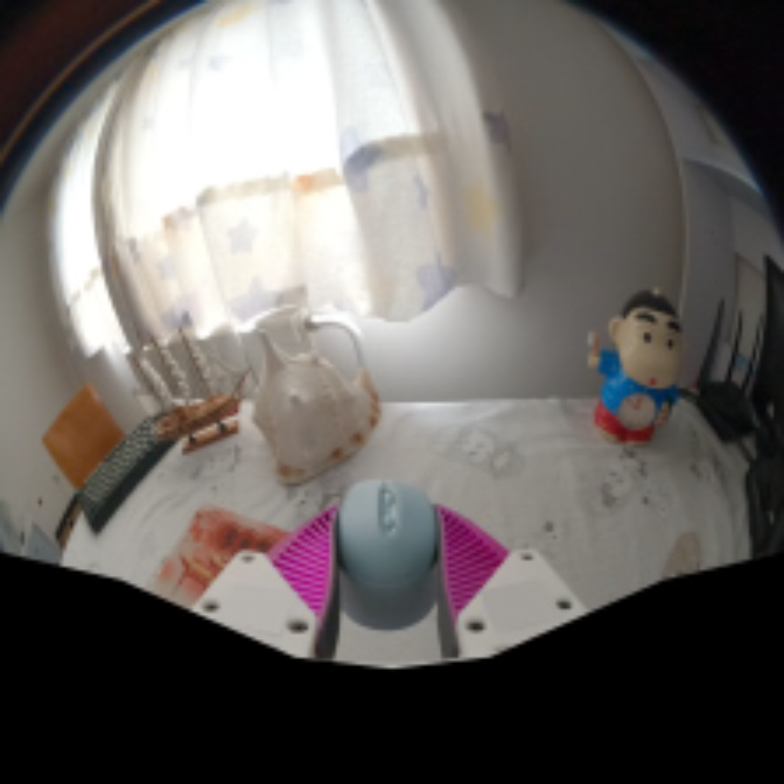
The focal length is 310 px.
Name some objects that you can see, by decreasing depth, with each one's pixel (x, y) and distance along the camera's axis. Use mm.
wooden model ship: [208, 418], 460 mm
red patterned cloth: [215, 537], 327 mm
cartoon boy figurine: [638, 393], 308 mm

